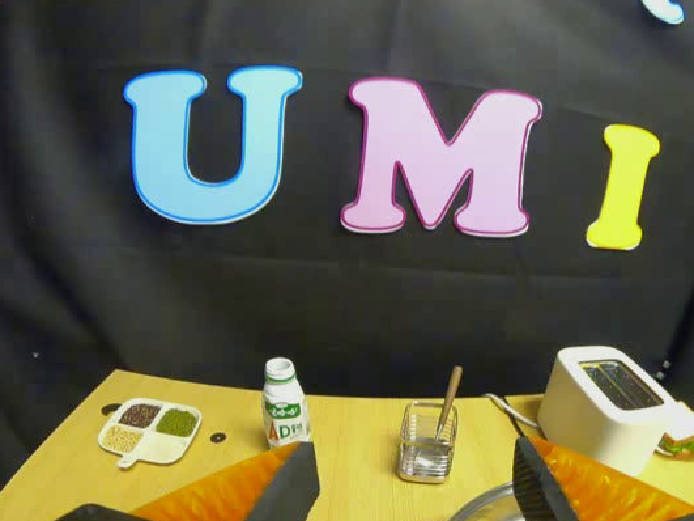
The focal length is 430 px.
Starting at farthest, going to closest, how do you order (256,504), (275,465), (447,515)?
(447,515) > (275,465) > (256,504)

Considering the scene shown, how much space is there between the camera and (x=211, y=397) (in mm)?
740

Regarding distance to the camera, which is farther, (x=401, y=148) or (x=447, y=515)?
(x=401, y=148)

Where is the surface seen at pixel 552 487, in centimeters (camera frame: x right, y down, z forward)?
(5.7, 7.7, 9.5)

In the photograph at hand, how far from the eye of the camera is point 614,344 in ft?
2.852

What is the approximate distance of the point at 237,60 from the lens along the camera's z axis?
2.210 feet

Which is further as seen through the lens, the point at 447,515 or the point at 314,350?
the point at 314,350

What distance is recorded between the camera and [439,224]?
772 millimetres

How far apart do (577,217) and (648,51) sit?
0.485 metres

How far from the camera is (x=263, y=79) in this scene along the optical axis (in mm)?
684

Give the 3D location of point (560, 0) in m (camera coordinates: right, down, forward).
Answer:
(0.406, -0.605, 0.612)

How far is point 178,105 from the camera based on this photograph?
69.0 cm

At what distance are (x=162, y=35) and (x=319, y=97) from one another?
35.9 cm

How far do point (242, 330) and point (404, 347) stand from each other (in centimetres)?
33.8

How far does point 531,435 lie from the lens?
60.6cm

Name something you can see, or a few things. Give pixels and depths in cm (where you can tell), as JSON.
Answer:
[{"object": "divided dish", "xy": [150, 428], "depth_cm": 58.9}, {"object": "glass", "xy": [428, 443]}, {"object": "small bottle", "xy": [284, 402], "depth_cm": 52.2}, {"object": "toaster", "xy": [612, 406], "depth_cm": 42.3}]

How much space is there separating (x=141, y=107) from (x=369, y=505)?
84.2 centimetres

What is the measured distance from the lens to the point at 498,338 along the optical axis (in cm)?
84.5
